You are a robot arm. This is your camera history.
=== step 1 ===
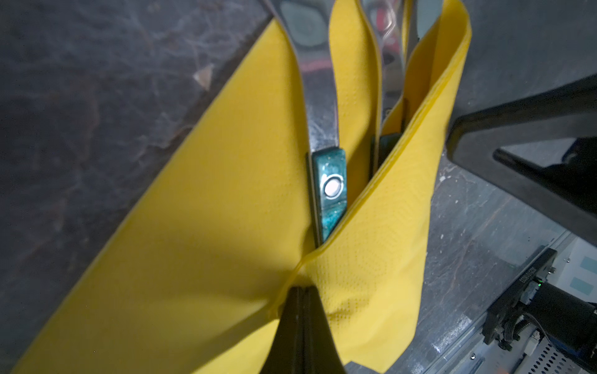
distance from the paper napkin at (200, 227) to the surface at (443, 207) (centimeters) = 14.7
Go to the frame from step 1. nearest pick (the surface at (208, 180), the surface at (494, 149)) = surface at (208, 180)
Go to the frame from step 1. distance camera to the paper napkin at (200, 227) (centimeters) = 6.5
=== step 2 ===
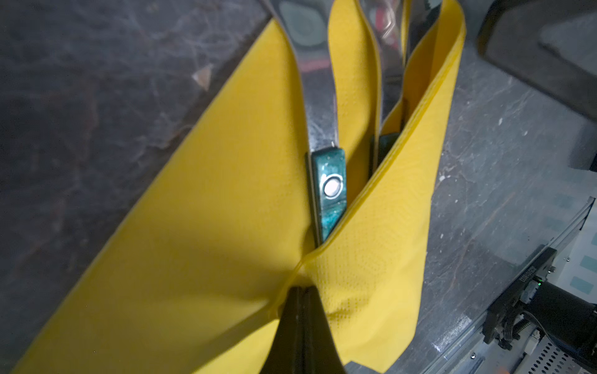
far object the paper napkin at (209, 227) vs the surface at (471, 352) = surface at (471, 352)
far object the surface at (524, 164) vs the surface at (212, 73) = surface at (524, 164)
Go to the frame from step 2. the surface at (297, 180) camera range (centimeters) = 7.6
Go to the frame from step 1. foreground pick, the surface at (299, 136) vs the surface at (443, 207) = surface at (299, 136)
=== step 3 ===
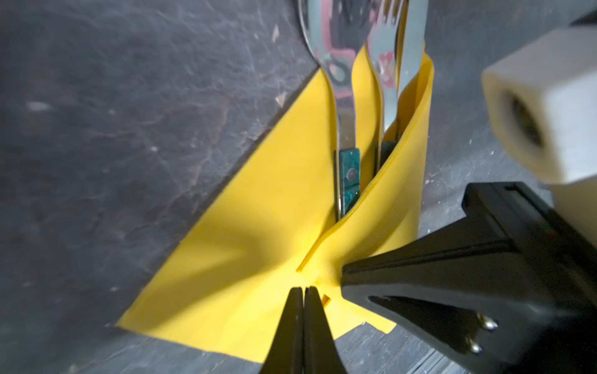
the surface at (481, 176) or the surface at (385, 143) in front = surface at (385, 143)
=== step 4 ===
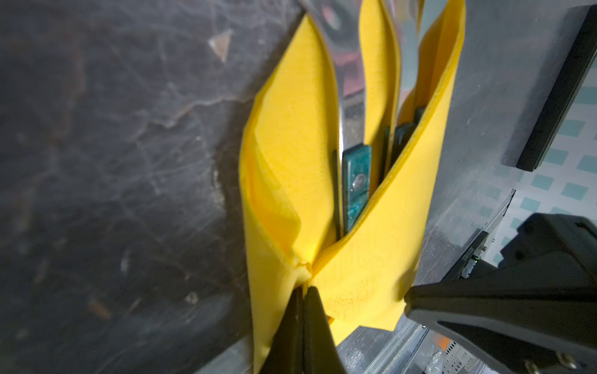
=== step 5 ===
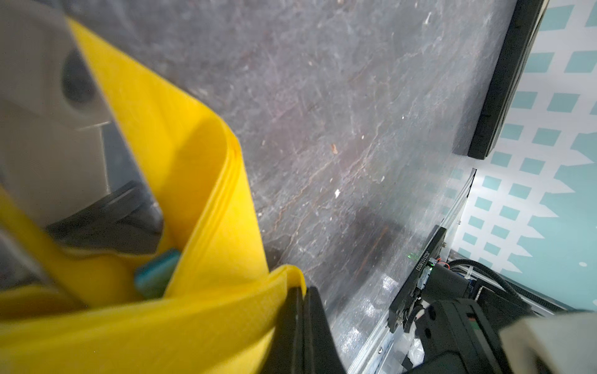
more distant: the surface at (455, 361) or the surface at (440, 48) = surface at (440, 48)
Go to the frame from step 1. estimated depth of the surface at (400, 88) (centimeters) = 7.9
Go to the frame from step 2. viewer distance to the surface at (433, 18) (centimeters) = 8.3
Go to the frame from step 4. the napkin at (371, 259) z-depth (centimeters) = 9.9
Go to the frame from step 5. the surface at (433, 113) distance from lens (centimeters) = 18.4
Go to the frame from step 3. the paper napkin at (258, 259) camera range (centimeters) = 10.6
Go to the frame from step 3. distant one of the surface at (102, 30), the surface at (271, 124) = surface at (271, 124)
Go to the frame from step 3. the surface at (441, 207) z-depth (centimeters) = 18.9
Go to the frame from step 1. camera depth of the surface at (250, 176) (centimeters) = 6.8
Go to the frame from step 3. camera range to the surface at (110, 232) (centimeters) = 7.5
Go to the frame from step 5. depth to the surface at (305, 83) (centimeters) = 7.7
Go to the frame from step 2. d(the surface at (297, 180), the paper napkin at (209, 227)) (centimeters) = 3.2
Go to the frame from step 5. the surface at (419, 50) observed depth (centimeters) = 13.1
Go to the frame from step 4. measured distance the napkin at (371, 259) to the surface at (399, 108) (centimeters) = 6.4
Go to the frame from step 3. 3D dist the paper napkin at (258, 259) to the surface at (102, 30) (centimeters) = 9.9
